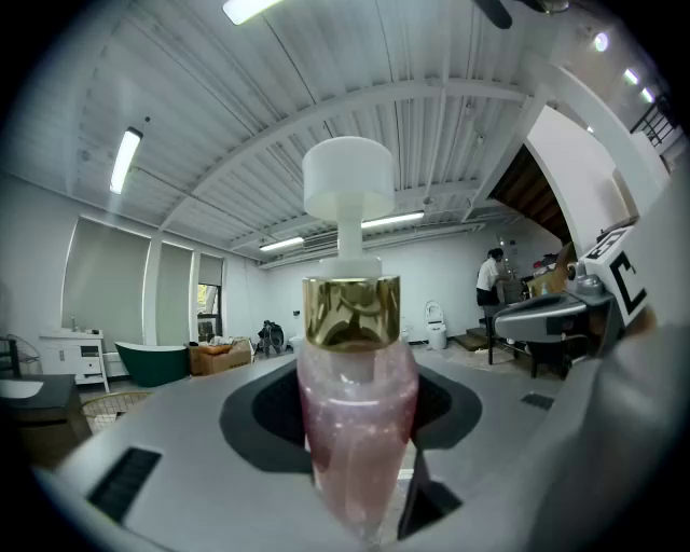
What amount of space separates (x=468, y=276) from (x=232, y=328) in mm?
5826

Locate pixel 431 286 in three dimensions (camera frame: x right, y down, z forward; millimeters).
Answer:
(1962, 280, 3552)

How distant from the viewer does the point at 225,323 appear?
327.9cm

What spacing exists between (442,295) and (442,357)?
1494 mm

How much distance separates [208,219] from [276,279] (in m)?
2.627

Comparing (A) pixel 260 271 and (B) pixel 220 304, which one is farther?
(A) pixel 260 271

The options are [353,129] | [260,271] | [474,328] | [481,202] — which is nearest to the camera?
[353,129]

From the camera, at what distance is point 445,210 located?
2.908 meters

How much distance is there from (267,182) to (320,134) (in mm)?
1016

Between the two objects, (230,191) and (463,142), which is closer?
(463,142)

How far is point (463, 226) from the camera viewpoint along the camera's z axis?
3.116 metres

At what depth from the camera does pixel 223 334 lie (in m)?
3.232

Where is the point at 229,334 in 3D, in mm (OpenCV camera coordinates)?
(-2865, 1464, 3289)

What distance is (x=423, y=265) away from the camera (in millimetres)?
3677

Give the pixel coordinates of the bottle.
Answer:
(353,415)

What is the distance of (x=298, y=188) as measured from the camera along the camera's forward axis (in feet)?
7.150

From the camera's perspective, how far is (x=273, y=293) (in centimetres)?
465.2

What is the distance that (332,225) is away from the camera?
343.4cm
